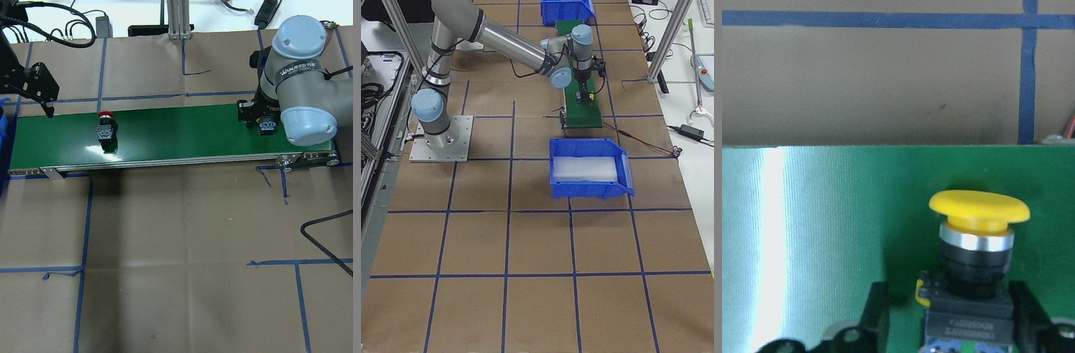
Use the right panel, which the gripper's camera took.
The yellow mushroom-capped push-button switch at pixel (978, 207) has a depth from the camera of 13.5 cm.
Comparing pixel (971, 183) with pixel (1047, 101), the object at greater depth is pixel (1047, 101).
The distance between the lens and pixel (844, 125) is 23.2 cm.
